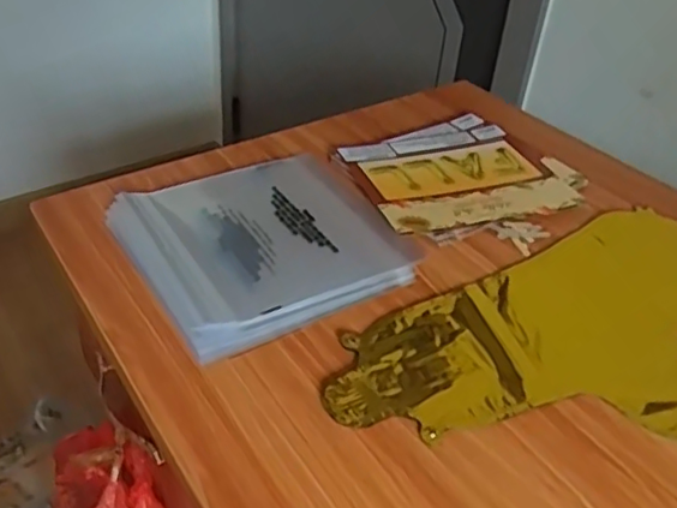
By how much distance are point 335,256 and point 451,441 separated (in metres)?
0.19

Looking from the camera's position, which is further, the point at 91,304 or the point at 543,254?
the point at 543,254

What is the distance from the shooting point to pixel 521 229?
646 mm

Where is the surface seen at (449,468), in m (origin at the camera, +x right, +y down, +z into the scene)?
(0.067, 0.132, 0.443)

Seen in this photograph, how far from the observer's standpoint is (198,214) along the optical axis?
620 millimetres

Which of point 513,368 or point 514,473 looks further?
point 513,368

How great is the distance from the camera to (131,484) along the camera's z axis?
0.57 metres

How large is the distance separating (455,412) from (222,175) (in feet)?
1.09

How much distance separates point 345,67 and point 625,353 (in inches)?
50.77

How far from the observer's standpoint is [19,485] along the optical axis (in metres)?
1.11

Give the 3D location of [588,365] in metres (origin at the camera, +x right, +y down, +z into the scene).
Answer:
(0.179, 0.081, 0.531)

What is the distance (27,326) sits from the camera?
1812 mm

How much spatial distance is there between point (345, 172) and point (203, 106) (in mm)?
1374

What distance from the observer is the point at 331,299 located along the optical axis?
0.55 metres

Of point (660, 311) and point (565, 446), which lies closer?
point (565, 446)

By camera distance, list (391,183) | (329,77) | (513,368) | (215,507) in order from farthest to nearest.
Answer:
(329,77) → (391,183) → (513,368) → (215,507)

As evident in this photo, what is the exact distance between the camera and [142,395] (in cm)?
47.1

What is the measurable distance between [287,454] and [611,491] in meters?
0.20

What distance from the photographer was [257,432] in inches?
17.55

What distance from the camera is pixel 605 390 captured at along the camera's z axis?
51.3cm

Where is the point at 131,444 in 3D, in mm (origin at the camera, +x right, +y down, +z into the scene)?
(-172, 159, 568)

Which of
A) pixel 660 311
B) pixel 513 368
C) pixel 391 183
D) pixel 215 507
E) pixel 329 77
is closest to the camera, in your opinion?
pixel 215 507

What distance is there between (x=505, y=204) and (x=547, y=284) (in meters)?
0.10
